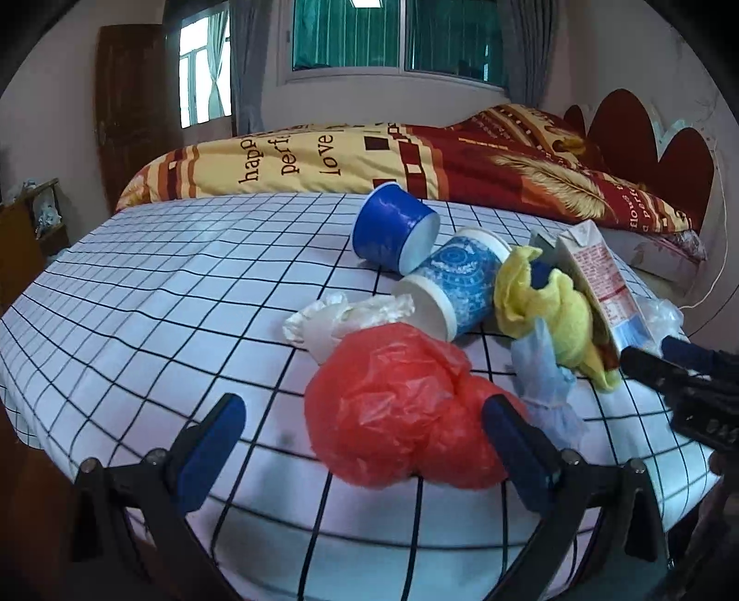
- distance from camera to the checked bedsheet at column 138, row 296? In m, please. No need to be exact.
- 0.24m
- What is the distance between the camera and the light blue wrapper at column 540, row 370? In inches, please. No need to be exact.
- 5in
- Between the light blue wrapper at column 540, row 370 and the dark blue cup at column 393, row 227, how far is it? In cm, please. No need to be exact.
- 16cm
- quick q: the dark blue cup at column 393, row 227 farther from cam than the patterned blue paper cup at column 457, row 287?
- Yes
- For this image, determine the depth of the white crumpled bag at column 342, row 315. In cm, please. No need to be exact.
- 16cm
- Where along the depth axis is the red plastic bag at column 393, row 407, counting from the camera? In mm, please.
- 105mm
